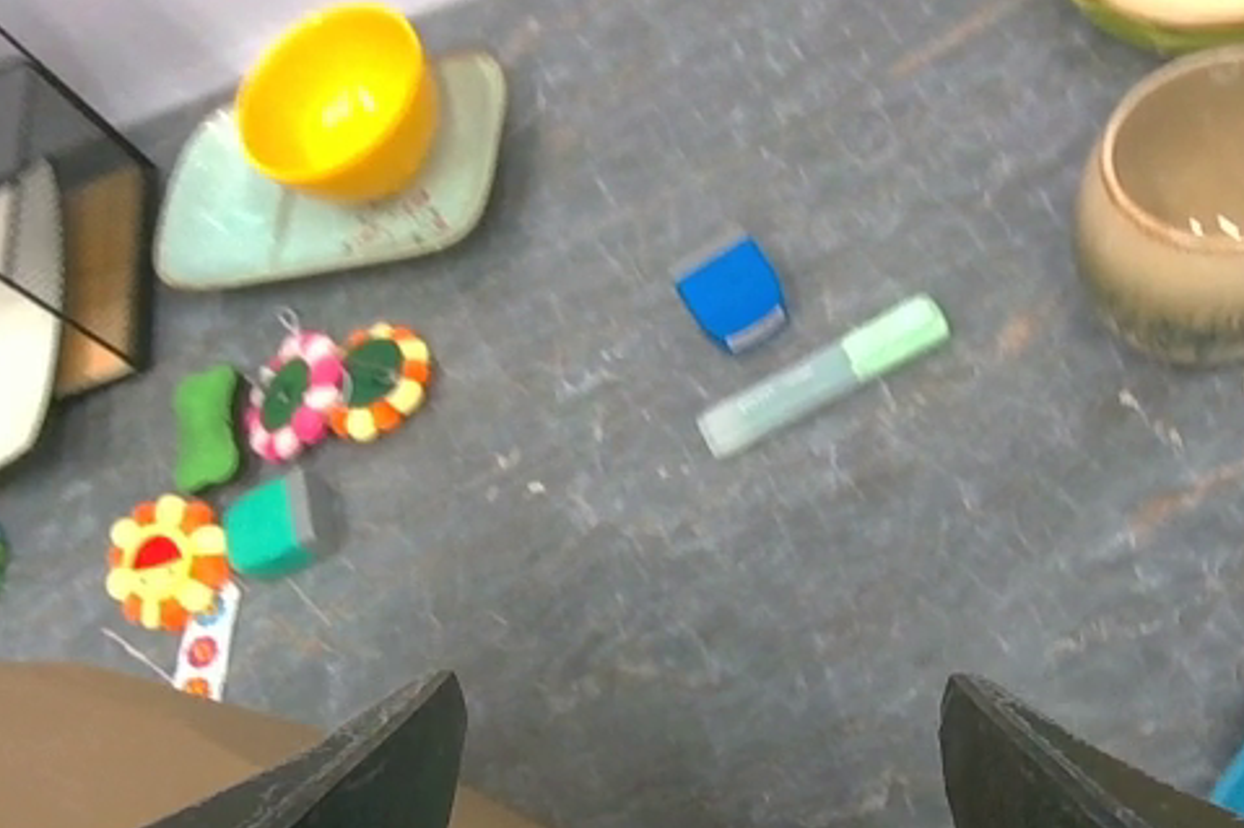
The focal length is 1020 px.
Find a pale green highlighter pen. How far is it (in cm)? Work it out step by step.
Pixel: (868, 351)
Edge pixels: (708, 440), (940, 313)
Size in the image = √((940 - 708)² + (440 - 313)²) = 264 px
True size ≈ 11.5 cm
Distance = focal length · true size / size in the image = 1020 · 11.5 / 264 = 44.4 cm
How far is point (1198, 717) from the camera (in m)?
0.37
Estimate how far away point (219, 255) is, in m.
0.59
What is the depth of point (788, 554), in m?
0.44
